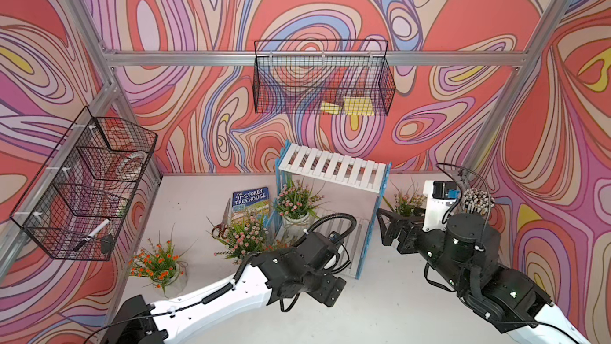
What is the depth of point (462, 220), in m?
0.483
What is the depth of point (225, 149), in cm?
118.2
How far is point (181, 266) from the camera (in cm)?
93.1
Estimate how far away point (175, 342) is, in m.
0.429
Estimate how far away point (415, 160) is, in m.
1.240
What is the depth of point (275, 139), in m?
1.154
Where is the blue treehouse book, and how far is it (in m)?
(245, 204), 1.110 m
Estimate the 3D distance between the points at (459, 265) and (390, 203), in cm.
52.1
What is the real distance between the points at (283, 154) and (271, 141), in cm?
28.3
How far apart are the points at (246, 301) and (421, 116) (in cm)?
89.0
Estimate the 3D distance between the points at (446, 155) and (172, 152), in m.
1.028
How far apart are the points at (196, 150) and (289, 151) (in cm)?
44.6
